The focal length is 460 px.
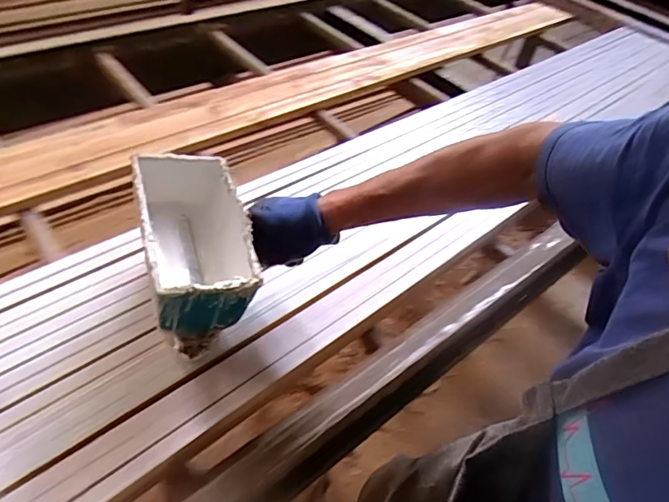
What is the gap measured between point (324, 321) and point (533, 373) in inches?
51.52

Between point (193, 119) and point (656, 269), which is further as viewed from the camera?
point (193, 119)

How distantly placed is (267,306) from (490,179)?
306mm

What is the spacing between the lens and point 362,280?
64.5cm

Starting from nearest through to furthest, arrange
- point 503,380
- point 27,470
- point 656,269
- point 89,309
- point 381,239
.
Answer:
point 656,269 < point 27,470 < point 89,309 < point 381,239 < point 503,380

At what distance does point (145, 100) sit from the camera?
3.554 feet

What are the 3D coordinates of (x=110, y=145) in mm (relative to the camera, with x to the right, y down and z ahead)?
(-410, -192, 848)

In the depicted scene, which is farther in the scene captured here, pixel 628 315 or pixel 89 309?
pixel 89 309

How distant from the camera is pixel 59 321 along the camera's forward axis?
1.818 ft

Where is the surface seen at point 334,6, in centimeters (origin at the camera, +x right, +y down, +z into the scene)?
(-0.1, -79.6, 152.4)

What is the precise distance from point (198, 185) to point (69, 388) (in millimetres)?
265

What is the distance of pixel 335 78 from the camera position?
1.14m

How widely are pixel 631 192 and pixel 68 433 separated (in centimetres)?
54.9

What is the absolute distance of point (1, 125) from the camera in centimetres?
110.3

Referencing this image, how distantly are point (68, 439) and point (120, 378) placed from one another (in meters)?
0.07

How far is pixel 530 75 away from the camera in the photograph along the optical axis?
121.8 cm

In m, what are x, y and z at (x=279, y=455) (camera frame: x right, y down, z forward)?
(-0.059, 0.218, 0.488)

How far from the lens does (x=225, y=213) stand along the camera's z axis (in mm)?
532

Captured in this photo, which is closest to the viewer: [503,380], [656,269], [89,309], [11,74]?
[656,269]

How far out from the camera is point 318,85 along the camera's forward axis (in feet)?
3.64

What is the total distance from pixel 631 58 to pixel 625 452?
1.54 m

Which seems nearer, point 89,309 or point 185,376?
point 185,376

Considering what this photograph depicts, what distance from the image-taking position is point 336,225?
0.51 m
